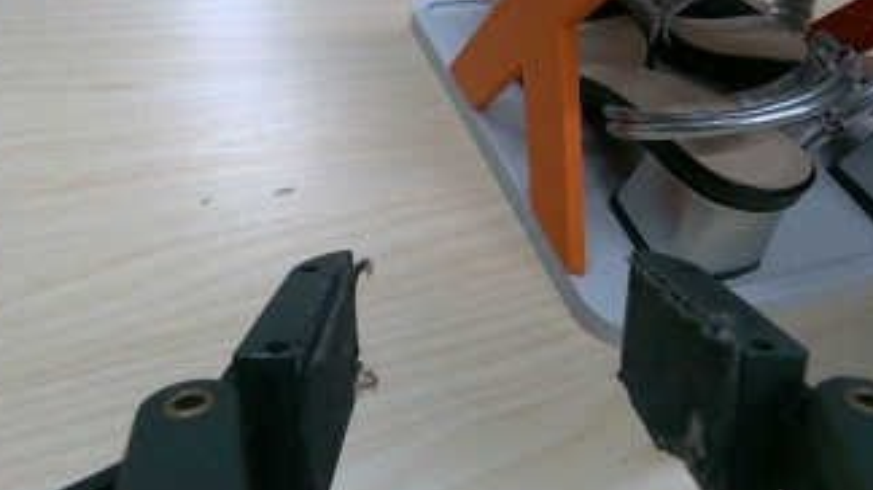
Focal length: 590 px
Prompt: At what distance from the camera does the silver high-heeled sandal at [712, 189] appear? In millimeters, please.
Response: 202 mm

